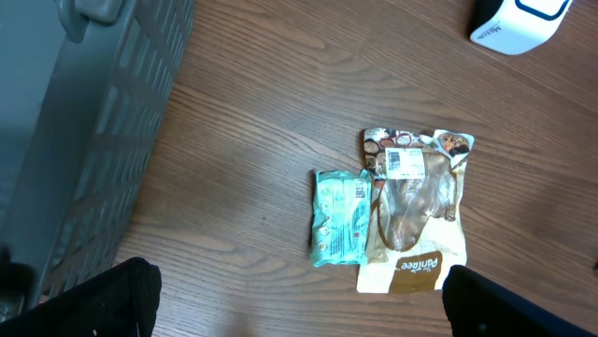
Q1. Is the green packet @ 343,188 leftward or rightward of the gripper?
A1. It's right for the green packet @ 343,188.

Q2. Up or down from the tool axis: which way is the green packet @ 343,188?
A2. Move down.

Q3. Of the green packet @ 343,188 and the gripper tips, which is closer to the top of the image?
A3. The green packet @ 343,188 is closer to the top edge than the gripper tips.

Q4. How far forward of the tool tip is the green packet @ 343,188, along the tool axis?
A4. 261 millimetres ahead.

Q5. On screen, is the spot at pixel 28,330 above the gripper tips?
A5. No.

